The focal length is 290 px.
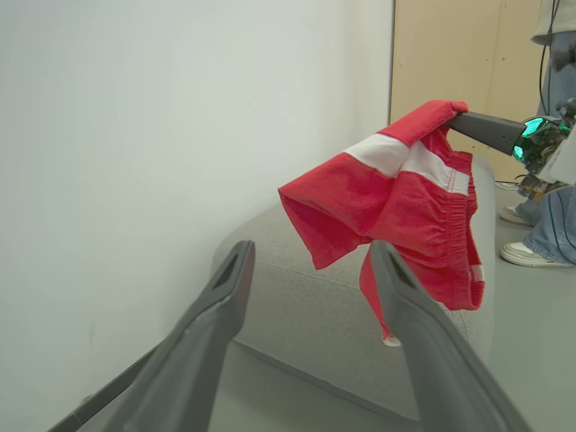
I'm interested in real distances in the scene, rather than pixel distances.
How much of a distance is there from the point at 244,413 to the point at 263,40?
3.557 feet

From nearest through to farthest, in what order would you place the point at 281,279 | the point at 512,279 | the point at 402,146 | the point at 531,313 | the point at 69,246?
1. the point at 402,146
2. the point at 281,279
3. the point at 69,246
4. the point at 531,313
5. the point at 512,279

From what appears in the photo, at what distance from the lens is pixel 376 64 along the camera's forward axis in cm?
178.6

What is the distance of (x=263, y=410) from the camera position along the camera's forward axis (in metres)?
0.66

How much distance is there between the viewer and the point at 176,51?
755 mm

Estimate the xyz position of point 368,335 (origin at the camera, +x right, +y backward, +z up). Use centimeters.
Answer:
(13.6, -47.2, -20.2)

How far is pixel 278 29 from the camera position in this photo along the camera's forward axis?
1.03 metres

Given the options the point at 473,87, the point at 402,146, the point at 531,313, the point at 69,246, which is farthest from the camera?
the point at 473,87

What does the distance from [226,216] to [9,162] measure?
0.52m

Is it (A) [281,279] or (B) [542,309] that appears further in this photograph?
(B) [542,309]

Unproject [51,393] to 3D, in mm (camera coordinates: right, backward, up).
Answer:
(-512, -636, -384)

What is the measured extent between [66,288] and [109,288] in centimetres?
8.6

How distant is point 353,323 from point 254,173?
0.69 metres

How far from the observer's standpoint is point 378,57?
5.865ft

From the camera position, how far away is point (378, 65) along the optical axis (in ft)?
5.92

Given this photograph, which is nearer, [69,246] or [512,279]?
[69,246]

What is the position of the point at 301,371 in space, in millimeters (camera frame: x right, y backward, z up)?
(30, -650, -358)

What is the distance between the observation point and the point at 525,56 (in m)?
1.63

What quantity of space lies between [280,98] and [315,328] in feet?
2.83

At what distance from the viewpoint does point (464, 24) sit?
1734mm

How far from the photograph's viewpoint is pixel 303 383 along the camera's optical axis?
713 mm

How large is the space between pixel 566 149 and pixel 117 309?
0.87m
